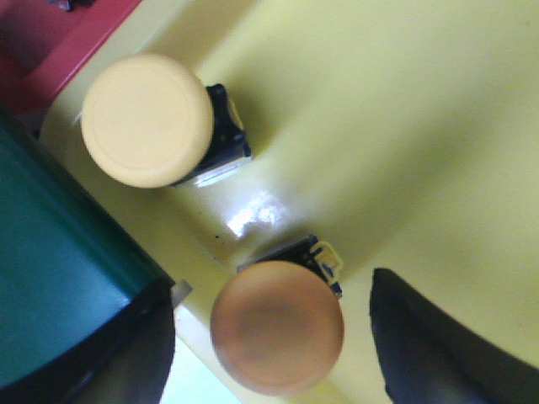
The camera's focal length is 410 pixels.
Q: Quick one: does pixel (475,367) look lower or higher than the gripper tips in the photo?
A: Lower.
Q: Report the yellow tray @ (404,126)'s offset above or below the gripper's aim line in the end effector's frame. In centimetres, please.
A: up: 3.3
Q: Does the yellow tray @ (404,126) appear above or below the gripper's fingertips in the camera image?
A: Above.
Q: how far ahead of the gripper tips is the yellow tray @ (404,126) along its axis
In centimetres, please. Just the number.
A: 8.8
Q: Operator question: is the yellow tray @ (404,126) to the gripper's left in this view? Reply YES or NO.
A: NO.
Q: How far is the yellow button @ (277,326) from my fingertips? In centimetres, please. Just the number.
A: 0.6
